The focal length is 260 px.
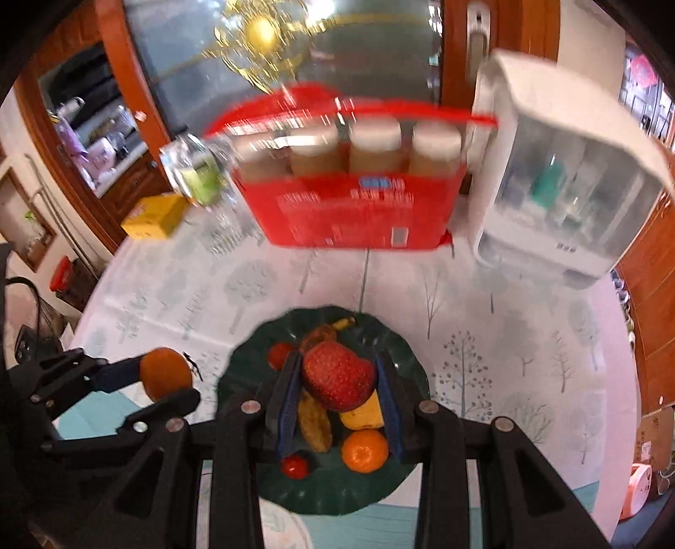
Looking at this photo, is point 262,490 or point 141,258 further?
point 141,258

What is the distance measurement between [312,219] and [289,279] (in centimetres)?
9.5

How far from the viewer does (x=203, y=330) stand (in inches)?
13.36

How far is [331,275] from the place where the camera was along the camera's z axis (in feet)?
1.204

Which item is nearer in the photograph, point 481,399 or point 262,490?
point 262,490

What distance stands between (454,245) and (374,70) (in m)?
0.326

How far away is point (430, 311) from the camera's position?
0.320 metres

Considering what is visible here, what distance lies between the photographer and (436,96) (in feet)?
1.060

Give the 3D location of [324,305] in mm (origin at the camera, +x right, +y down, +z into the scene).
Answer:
(-17, 19, 310)

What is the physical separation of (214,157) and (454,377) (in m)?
0.567

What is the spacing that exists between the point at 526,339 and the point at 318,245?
335mm

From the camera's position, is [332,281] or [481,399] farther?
[332,281]

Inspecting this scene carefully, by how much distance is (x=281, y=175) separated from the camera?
271 millimetres

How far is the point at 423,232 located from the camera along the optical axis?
331mm

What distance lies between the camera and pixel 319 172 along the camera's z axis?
0.263 m

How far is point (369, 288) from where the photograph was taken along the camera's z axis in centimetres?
35.0

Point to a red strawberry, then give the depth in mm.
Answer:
(337, 375), 106 mm

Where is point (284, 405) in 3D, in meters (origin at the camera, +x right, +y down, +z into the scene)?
(-0.018, 0.039, 0.081)
